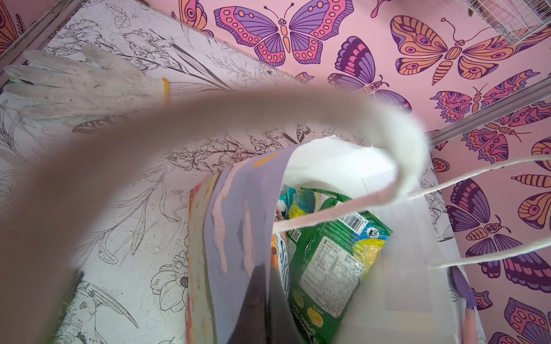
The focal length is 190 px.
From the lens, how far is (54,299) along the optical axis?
0.24 m

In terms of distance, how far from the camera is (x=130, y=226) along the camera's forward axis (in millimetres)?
294

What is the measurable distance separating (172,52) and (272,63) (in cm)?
28.0

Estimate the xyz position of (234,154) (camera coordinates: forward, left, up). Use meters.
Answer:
(0.411, 0.064, 0.028)

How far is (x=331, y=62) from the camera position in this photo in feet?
1.87

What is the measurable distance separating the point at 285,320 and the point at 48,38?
559 millimetres

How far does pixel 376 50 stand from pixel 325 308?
604 millimetres

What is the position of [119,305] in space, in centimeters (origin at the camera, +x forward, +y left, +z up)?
(25.9, 19.3, -17.2)

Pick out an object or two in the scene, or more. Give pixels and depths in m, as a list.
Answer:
- white glove (75, 80): 0.331 m

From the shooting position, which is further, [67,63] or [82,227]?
[67,63]

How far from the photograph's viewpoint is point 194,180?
14.07 inches

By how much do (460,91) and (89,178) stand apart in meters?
0.98

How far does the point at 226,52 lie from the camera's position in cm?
51.1

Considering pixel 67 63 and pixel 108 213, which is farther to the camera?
pixel 67 63

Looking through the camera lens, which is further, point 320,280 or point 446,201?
point 446,201

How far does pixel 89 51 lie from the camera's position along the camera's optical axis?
36.2cm

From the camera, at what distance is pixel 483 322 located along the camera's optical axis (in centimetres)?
56.4

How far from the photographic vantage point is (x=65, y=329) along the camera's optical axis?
23.2 centimetres
